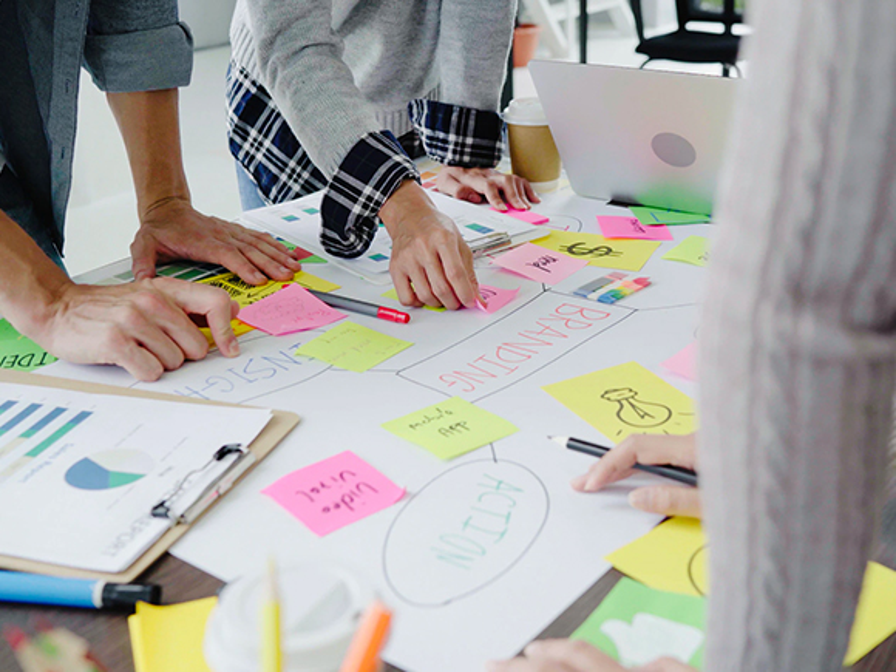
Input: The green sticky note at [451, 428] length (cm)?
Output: around 10.3 centimeters
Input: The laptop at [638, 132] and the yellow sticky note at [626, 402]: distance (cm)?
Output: Around 47.6 centimeters, point to point.
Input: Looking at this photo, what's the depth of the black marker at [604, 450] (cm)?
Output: I'd estimate 92.5 centimeters.
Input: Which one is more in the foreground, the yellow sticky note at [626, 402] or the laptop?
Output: the yellow sticky note
